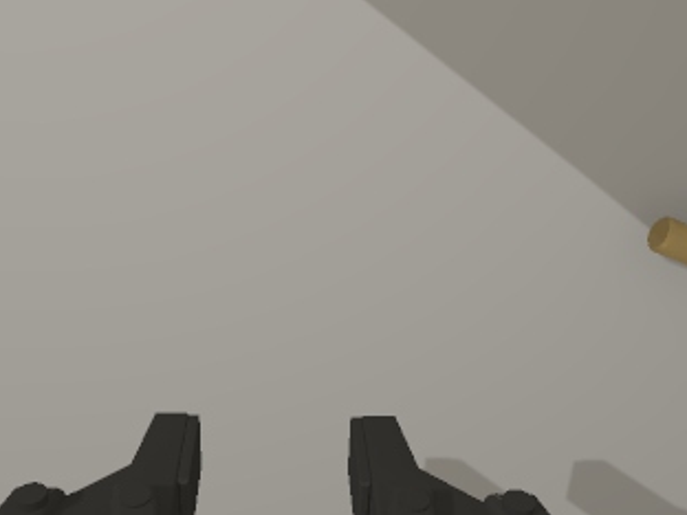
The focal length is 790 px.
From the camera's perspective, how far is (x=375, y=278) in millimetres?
181

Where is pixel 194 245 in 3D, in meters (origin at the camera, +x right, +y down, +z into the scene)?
(-0.033, -0.003, 0.174)

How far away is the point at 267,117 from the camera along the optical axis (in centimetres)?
16.3

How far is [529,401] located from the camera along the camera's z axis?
0.655 ft

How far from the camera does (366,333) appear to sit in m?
0.187

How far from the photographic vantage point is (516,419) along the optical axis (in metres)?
0.201

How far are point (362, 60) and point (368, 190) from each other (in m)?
0.028

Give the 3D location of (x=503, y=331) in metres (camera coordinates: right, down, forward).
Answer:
(0.037, 0.017, 0.190)

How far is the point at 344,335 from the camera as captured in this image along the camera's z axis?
0.187m

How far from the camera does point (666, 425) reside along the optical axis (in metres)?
0.206

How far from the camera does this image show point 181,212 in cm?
17.0

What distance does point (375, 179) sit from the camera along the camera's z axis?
0.562 ft

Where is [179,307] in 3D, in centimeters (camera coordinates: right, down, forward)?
(-3.8, 1.1, 18.0)
